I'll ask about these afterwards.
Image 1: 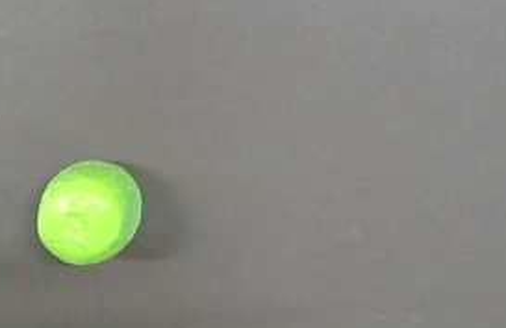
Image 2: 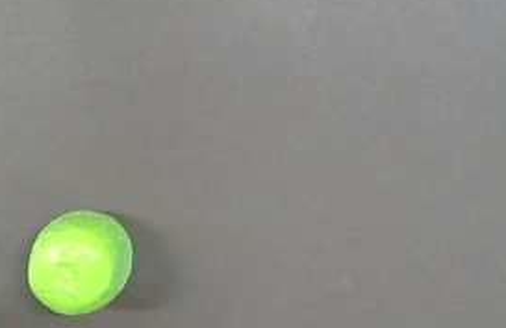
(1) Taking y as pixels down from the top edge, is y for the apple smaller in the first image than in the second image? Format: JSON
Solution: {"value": "yes"}
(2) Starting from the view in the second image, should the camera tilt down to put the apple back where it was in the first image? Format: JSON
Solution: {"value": "yes"}
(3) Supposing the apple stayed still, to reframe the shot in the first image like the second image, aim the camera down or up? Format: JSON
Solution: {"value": "up"}
